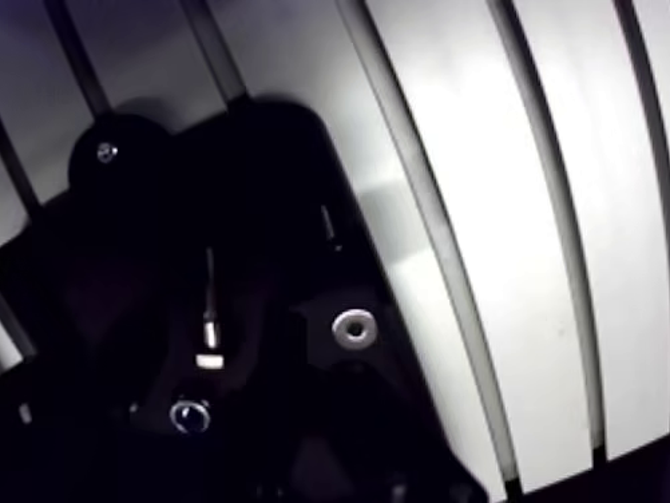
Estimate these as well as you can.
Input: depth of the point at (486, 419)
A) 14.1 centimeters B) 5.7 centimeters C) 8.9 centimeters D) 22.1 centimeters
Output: D) 22.1 centimeters
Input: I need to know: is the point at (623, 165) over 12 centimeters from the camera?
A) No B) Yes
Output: B) Yes
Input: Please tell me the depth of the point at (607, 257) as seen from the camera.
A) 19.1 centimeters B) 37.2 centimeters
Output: A) 19.1 centimeters
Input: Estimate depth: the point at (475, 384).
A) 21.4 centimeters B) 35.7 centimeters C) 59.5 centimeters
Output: A) 21.4 centimeters
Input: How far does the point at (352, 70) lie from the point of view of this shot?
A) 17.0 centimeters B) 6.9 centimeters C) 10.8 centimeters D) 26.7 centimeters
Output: A) 17.0 centimeters
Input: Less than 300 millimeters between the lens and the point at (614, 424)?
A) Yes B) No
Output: A) Yes
